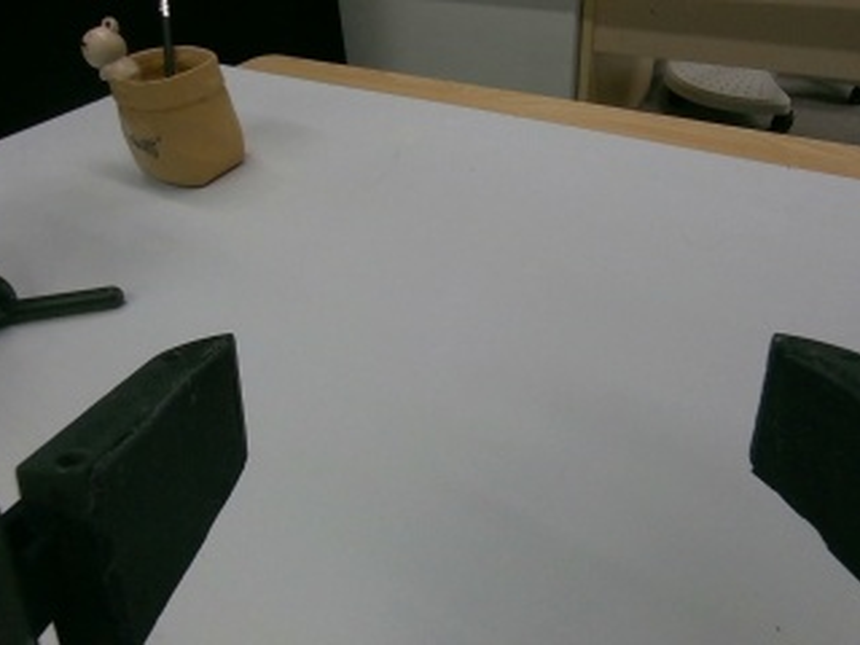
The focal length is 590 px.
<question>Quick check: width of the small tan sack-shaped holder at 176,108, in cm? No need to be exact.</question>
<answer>Looks like 8 cm.</answer>
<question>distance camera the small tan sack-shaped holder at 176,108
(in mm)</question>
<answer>Approximately 385 mm.</answer>
